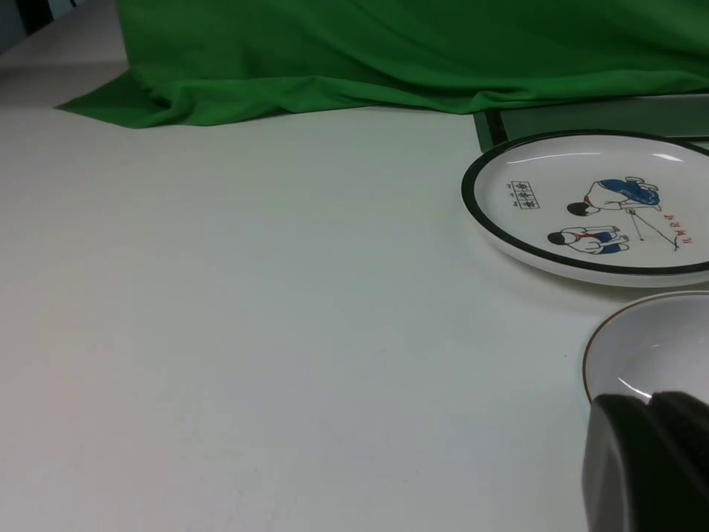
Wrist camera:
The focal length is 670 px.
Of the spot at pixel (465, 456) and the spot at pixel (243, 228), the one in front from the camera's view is the spot at pixel (465, 456).
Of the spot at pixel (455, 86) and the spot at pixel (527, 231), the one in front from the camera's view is the spot at pixel (527, 231).
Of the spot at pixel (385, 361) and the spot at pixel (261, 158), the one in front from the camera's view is the spot at pixel (385, 361).
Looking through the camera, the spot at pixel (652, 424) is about 10.0 cm away.
